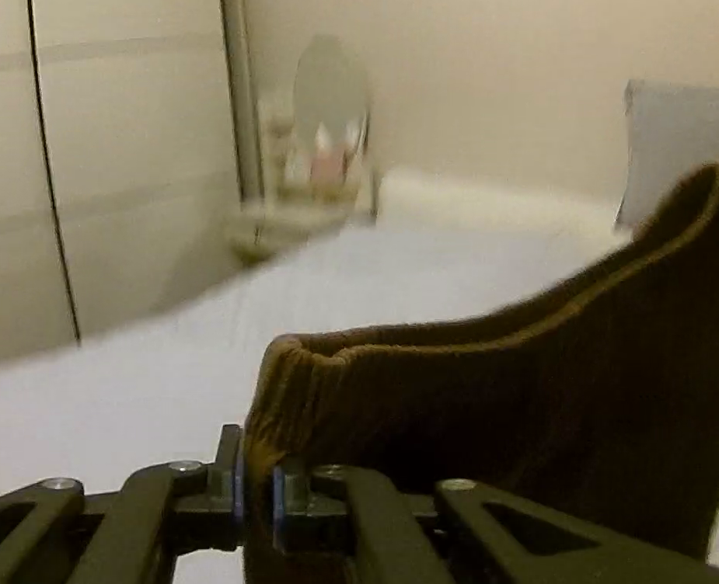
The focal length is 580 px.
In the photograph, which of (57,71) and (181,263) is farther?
(181,263)

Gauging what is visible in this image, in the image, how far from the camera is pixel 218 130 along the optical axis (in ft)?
8.222

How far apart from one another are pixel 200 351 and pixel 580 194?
4.025 ft

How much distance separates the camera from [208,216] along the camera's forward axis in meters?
2.535

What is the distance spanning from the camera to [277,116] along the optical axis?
8.096ft

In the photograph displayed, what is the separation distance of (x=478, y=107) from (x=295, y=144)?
88.9cm

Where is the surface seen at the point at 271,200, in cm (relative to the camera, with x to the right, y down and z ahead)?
(-38.4, -40.6, 252.1)

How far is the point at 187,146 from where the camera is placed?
241.3 cm

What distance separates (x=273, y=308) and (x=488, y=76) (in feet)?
3.601

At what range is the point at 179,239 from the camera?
2.451 meters

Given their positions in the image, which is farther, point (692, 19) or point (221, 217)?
point (221, 217)

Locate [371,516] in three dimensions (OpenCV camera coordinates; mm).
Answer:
(3, 34, 84)

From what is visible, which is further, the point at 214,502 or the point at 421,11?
the point at 421,11

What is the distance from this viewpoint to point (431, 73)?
6.398 ft

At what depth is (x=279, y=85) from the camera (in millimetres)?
2421

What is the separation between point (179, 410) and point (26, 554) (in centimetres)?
98.7

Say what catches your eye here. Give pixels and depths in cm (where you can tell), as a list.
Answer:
- white sliding-door wardrobe (25,132): 188.6 cm
- white bed (25,426): 89.9 cm
- grey pillow (696,139): 126.5 cm
- dark brown knitted garment (546,397)

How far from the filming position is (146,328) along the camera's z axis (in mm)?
1365
